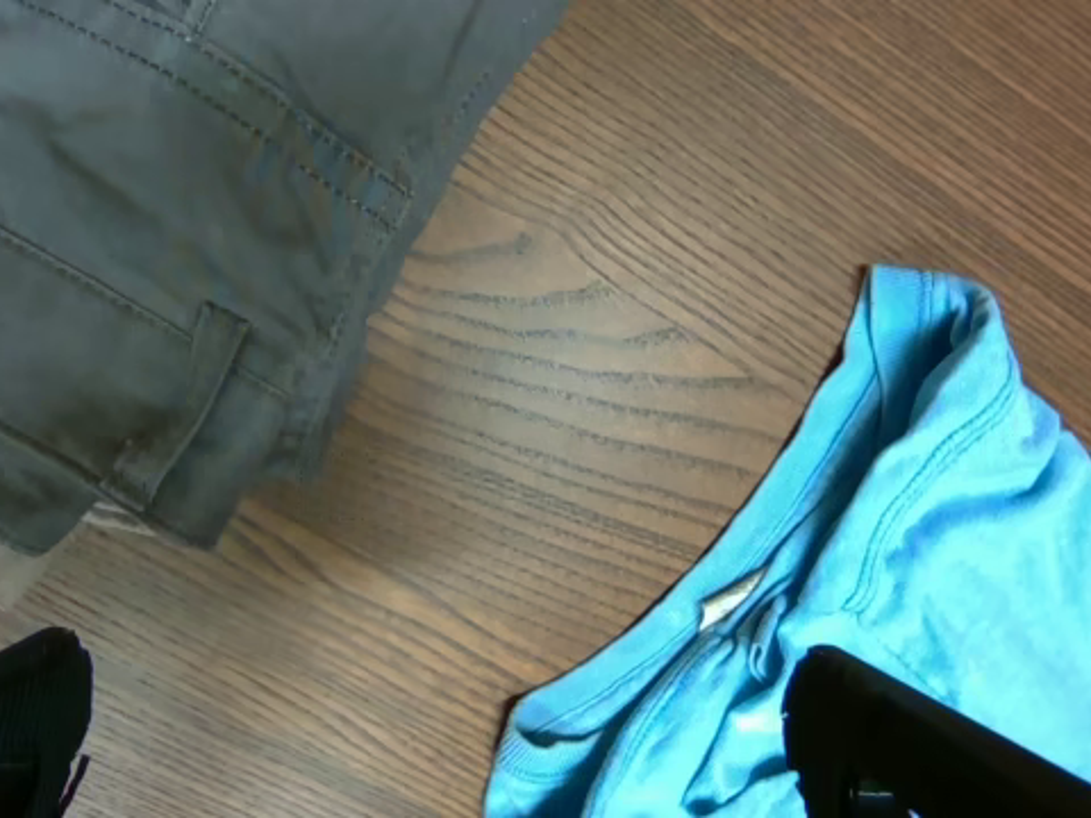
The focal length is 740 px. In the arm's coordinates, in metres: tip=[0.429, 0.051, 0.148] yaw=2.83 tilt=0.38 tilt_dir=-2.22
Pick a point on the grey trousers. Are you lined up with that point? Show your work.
Grey trousers: at (73, 203)
Going straight down, the gripper lands at: (381, 464)
Error right in the picture ≈ -0.068 m
Error up in the picture ≈ 0.071 m
Picture right, in the arm's axes = (cos(yaw), sin(yaw)) = (cos(2.83), sin(2.83)) = (-0.952, 0.307)
Picture up, in the arm's axes = (-sin(yaw), cos(yaw)) = (-0.307, -0.952)
Move = error right · picture right + error up · picture up = -0.068 · (-0.952, 0.307) + 0.071 · (-0.307, -0.952) = (0.043, -0.088) m
Goal = tip + move = (0.429, 0.051) + (0.043, -0.088) = (0.472, -0.037) m
Distance to move = √(0.043² + (-0.088)²) = 0.098 m
Lined up (within 0.02 m)? 0.098 ≥ 0.02, so no
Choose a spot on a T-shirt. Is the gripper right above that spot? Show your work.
T-shirt: at (933, 546)
Going straight down, the gripper lands at: (381, 464)
Error right in the picture ≈ 0.192 m
Error up in the picture ≈ -0.029 m
Picture right, in the arm's axes = (cos(yaw), sin(yaw)) = (cos(2.83), sin(2.83)) = (-0.952, 0.307)
Picture up, in the arm's axes = (-sin(yaw), cos(yaw)) = (-0.307, -0.952)
Move = error right · picture right + error up · picture up = 0.192 · (-0.952, 0.307) + (-0.029) · (-0.307, -0.952) = (-0.174, 0.087) m
Goal = tip + move = (0.429, 0.051) + (-0.174, 0.087) = (0.255, 0.138) m
Distance to move = √((-0.174)² + 0.087²) = 0.195 m
Lined up (within 0.02 m)? 0.195 ≥ 0.02, so no
